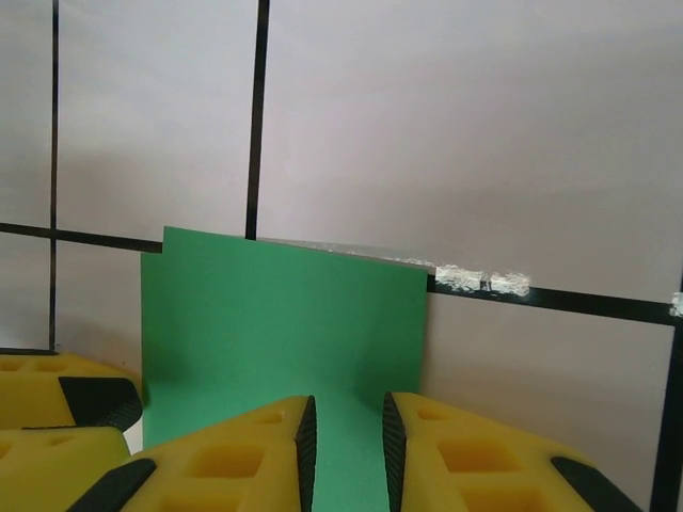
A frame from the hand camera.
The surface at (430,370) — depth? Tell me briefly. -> Looks like 97mm.
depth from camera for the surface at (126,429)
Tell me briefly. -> Roughly 141mm.
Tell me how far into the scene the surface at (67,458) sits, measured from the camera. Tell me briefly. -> About 95mm.
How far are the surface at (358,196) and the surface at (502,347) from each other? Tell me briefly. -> Estimated: 47mm.
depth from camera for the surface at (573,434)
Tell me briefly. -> Somewhere near 84mm.
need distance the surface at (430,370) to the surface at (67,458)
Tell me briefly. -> Just about 85mm.
